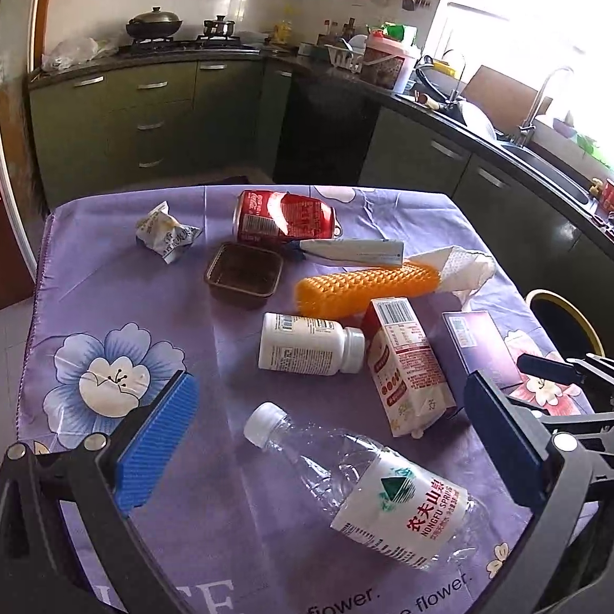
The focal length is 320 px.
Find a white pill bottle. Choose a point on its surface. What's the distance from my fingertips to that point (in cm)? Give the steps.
Where the fingertips would meet: pixel (328, 369), depth ≈ 13.1 cm
White pill bottle: pixel (305, 342), depth ≈ 24.4 cm
Forward = object depth − fingertip depth = 24.4 − 13.1 = 11.3 cm
Right of the fingertips ≈ -1.8 cm
Down from the fingertips ≈ 0.9 cm
Distance = √(forward² + right² + down²) = √(11.3² + (-1.8)² + 0.9²) = 11.5 cm
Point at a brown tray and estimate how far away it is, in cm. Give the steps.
Pixel: (243, 273)
Opposite edges: (209, 266), (278, 284)
Size in pixels = √((278 − 209)² + (284 − 266)²) = 71 px
Physical size ≈ 7.1 cm
Distance from the camera = focal length × physical size / size in pixels = 320 × 7.1 / 71 = 32.0 cm
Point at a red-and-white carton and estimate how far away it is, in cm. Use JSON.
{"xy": [407, 361], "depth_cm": 24.2}
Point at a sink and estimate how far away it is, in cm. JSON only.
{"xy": [557, 175], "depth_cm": 95.2}
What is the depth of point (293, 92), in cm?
137.2
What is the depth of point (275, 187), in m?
0.44
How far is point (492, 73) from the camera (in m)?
1.12
